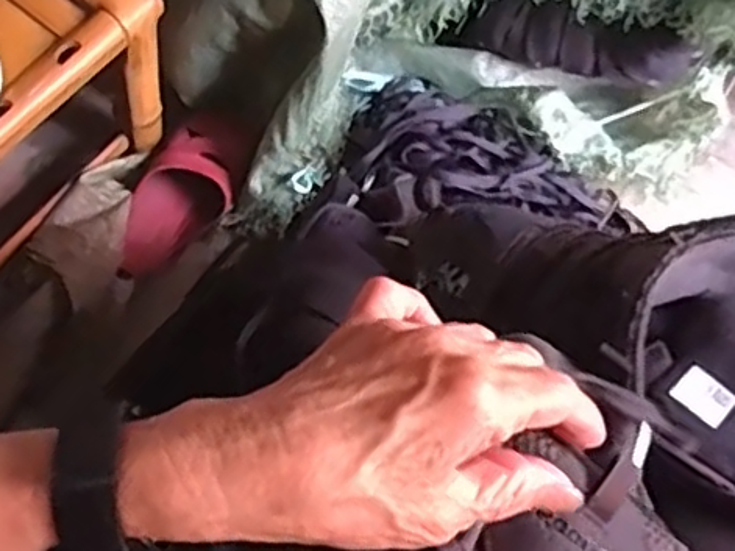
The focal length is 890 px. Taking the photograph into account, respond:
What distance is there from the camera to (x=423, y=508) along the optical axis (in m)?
0.30

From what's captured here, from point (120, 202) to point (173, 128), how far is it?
106 mm

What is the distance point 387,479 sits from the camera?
28.7cm

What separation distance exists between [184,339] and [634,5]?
67.9cm

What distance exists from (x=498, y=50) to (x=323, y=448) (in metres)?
0.88

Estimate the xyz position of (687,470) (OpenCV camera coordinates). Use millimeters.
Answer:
(136, 83, 443)

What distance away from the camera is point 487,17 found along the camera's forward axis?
106.4 cm

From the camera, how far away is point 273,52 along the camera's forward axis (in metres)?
0.92

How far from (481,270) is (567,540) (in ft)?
0.74

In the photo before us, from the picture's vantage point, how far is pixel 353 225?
616mm

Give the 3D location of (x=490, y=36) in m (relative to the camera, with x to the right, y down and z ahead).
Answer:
(0.141, -0.285, 1.077)

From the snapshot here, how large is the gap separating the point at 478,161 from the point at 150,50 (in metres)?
0.33

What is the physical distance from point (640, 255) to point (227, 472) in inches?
11.86

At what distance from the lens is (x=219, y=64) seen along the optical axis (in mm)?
884

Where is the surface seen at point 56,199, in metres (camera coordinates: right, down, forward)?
(-0.316, -0.077, 0.864)

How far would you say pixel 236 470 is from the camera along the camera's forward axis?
0.913 feet

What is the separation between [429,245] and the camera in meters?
0.59

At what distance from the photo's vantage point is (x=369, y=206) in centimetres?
68.0
